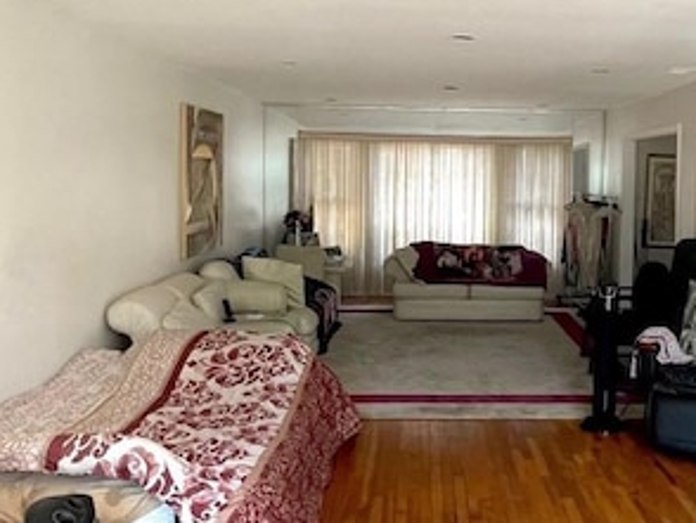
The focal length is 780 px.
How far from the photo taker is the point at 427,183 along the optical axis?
9981mm

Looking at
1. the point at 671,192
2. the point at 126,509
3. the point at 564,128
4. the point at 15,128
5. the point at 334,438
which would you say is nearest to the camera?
the point at 126,509

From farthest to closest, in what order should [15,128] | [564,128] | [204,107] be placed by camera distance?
[564,128] → [204,107] → [15,128]

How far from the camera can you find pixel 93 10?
152 inches

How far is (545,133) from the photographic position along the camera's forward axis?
9.61 m

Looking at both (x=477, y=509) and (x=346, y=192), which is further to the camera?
(x=346, y=192)

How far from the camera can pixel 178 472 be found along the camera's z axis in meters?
2.80

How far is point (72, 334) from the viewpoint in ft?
13.8

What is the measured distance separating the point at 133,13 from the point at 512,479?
117 inches

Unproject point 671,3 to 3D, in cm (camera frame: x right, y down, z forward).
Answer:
(143, -114, 323)

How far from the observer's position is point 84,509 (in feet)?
8.33

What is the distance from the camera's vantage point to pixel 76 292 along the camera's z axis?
4.23m

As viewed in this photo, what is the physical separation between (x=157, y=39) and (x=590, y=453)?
3408 millimetres

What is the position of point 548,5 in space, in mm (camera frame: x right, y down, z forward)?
(904, -1153, 3356)

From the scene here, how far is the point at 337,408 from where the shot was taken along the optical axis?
4.48 metres

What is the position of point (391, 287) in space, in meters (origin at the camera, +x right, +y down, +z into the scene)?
(0.54, 0.29, 9.06)

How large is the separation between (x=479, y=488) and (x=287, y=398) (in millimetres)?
1036

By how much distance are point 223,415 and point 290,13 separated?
6.22 feet

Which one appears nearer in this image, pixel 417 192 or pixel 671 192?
pixel 671 192

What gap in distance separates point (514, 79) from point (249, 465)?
4082mm

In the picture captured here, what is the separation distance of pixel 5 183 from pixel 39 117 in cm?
43

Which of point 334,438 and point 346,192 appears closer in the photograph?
point 334,438

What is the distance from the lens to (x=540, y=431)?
4.67 m
